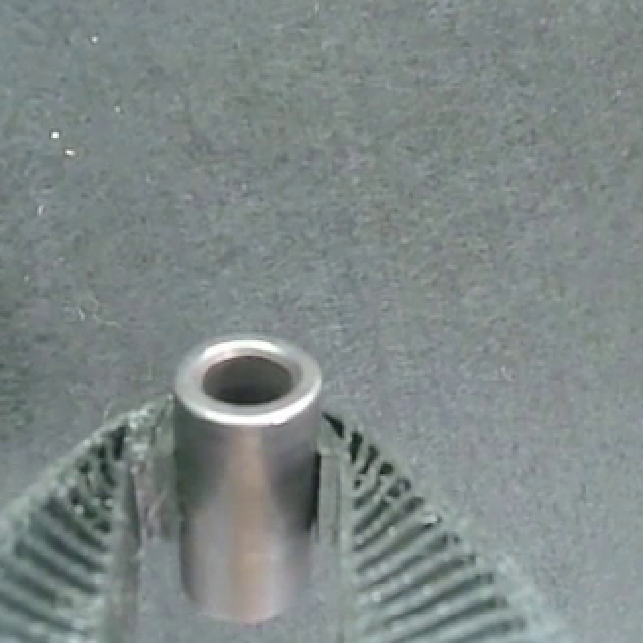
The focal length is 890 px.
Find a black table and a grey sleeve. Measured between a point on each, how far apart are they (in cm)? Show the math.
Black table: at (527, 85), depth ≈ 21.1 cm
Grey sleeve: at (246, 508), depth ≈ 11.7 cm
Difference in the image plane ≈ 10.0 cm
Depth difference = 21.1 − 11.7 = 9.4 cm
Straight-line distance = √(difference in the image plane² + depth difference²) = √(10.0² + 9.4²) = 13.7 cm
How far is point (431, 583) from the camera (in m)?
0.094
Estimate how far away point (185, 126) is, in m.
0.181
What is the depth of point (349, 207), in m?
0.193
